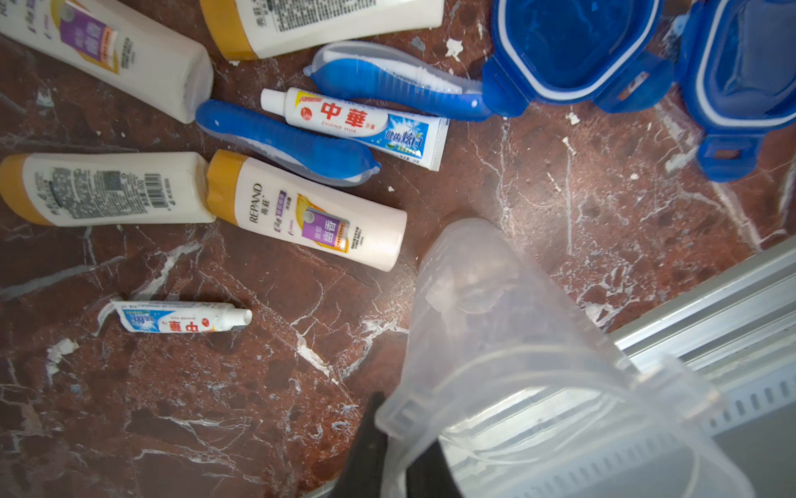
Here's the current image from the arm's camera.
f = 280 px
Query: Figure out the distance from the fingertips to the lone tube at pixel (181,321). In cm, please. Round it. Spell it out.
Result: Nineteen centimetres
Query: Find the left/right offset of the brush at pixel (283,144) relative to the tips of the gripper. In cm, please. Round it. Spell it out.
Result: Left: seven centimetres
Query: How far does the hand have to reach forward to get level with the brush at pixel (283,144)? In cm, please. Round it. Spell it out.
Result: Eleven centimetres
